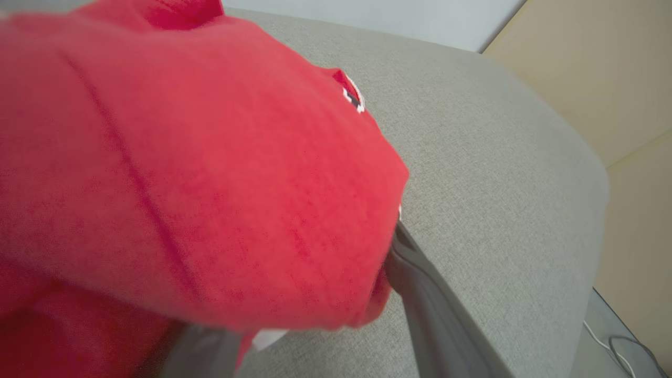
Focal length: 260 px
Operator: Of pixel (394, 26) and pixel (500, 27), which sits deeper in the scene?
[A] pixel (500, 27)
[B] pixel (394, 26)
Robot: A
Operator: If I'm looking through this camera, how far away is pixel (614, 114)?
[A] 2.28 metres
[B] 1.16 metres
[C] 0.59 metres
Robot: C
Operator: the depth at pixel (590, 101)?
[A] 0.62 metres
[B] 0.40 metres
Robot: A
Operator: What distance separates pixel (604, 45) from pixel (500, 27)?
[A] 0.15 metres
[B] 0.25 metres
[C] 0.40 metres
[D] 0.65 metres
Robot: B
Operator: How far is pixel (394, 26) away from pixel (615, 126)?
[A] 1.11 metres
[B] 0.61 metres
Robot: B
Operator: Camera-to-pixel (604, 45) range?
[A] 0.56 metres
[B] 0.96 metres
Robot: A
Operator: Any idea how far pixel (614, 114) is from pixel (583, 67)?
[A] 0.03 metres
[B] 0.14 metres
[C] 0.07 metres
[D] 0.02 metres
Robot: B
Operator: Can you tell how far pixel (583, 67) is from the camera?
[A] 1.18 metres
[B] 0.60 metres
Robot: B
